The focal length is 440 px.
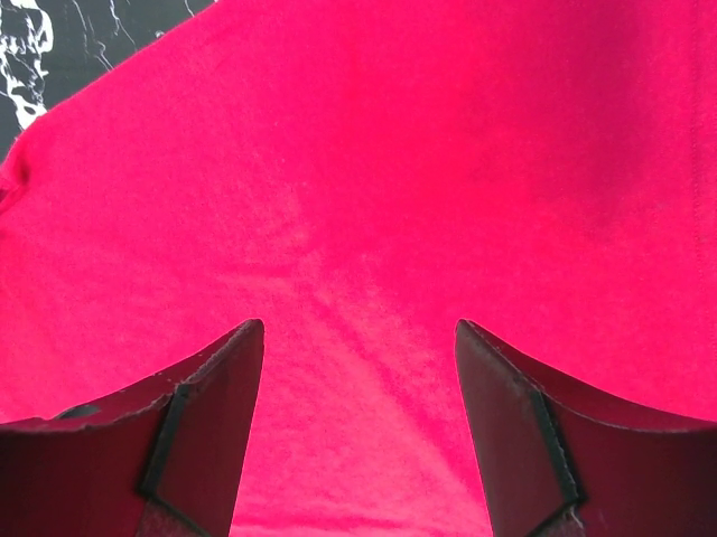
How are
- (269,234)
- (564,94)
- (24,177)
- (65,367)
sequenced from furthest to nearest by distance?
(65,367)
(24,177)
(269,234)
(564,94)

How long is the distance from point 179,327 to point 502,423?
0.24 metres

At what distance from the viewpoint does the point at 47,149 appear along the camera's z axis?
0.887 feet

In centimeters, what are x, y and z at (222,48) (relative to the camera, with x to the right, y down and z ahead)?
(-6.8, -10.9, 21.0)

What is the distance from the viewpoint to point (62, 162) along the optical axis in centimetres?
27.1

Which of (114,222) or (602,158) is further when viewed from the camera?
(114,222)

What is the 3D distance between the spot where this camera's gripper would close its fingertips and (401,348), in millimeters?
88

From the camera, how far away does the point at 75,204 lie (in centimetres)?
27.8

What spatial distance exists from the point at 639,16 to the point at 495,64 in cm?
5.0

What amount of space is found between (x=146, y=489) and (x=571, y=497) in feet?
0.22

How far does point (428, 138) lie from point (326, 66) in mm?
57

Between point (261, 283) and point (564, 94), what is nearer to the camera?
point (564, 94)

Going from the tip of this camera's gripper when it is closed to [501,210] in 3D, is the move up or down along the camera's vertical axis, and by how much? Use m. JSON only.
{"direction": "up", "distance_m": 0.047}

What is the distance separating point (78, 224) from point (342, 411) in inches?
8.21

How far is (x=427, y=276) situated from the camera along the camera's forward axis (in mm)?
213

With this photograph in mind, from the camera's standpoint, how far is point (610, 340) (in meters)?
0.19

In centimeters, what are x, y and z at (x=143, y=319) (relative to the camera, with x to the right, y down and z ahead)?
(-14.7, 3.1, 29.2)

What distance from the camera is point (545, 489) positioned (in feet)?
0.25

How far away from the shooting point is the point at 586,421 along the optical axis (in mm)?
65

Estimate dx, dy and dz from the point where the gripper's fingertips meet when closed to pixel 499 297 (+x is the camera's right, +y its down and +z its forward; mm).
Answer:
(65, -8, 55)

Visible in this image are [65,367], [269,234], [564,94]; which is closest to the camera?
[564,94]

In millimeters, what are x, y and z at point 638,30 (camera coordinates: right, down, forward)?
(98, -87, 155)

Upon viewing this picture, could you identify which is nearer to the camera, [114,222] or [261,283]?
[261,283]

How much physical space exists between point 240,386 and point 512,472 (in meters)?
0.07

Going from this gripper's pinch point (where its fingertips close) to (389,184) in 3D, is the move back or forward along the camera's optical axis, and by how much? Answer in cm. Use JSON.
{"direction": "forward", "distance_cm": 5.5}

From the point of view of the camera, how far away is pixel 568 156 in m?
0.17

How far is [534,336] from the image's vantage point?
0.20 metres
